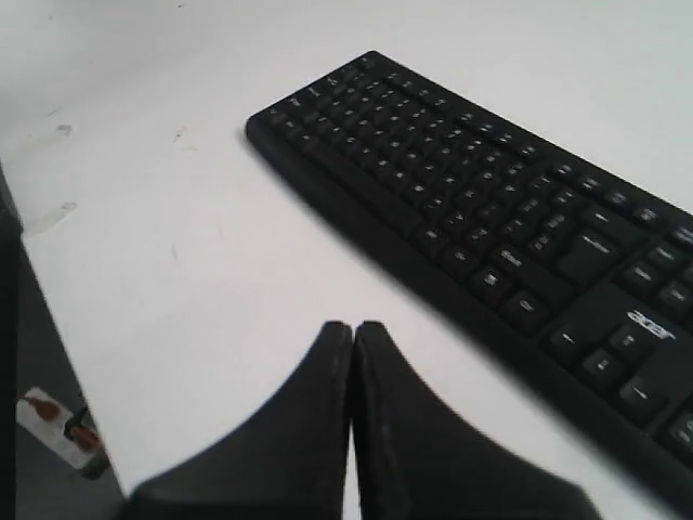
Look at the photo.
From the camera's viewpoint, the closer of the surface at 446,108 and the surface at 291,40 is the surface at 446,108.
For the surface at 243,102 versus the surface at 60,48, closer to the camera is the surface at 243,102.
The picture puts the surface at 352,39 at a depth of 530 millimetres.
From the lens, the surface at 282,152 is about 396 millimetres away.
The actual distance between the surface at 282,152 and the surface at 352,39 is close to 196 millimetres.
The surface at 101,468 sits 259 millimetres from the camera.
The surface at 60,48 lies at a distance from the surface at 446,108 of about 437 millimetres.
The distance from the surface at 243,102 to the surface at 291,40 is 111 millimetres.
